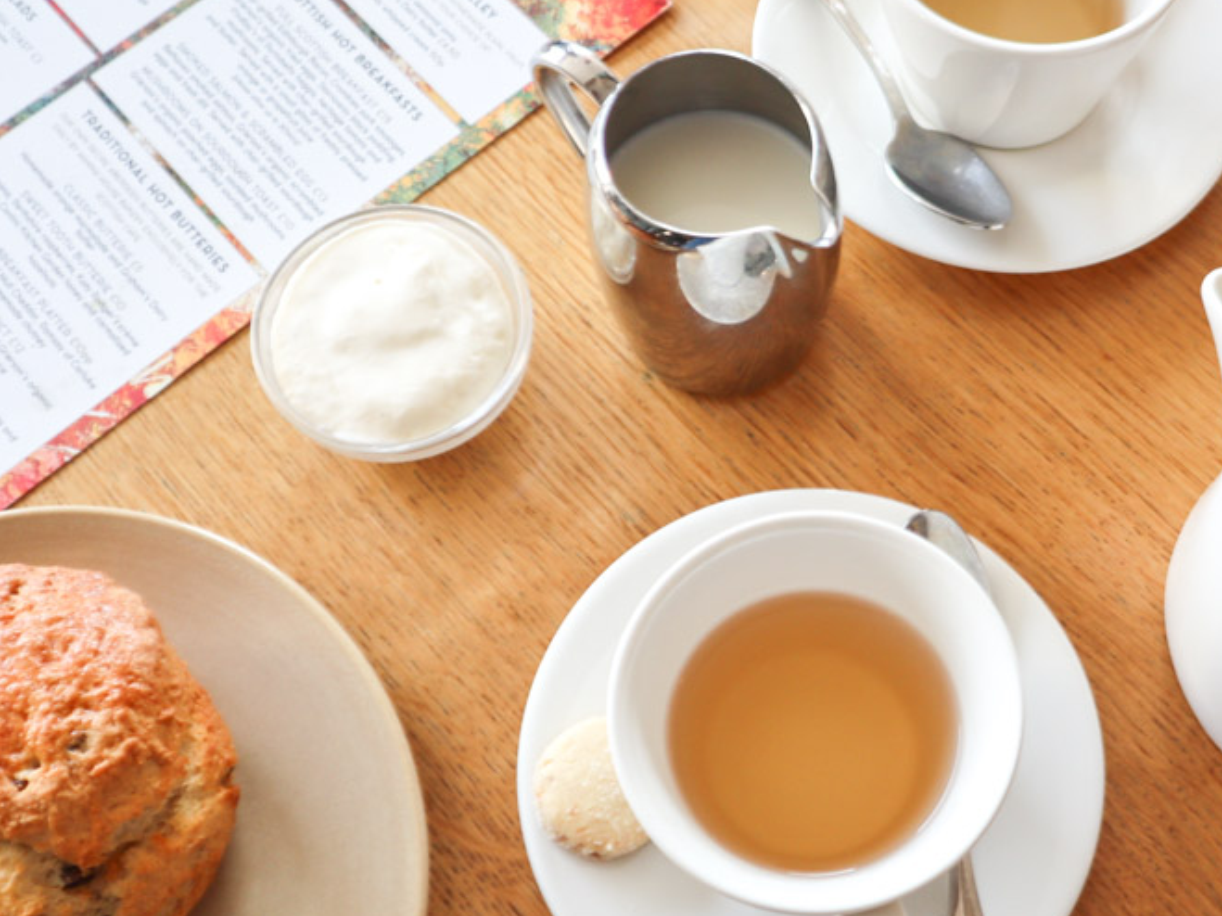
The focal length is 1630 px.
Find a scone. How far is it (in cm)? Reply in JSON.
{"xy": [56, 763], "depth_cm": 39.1}
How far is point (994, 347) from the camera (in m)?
0.477
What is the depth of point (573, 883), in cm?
41.0
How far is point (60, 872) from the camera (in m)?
0.397
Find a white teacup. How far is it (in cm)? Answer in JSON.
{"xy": [902, 596], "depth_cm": 39.9}
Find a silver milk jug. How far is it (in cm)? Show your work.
Position in the image: (681, 269)
Endpoints: (583, 45), (766, 384)
Size in the image = sqrt((766 - 583)**2 + (384 - 45)**2) = 385 px
Real size ~ 10.1 cm
Depth = focal length * real size / size in the image = 1630 * 10.1 / 385 = 42.8 cm
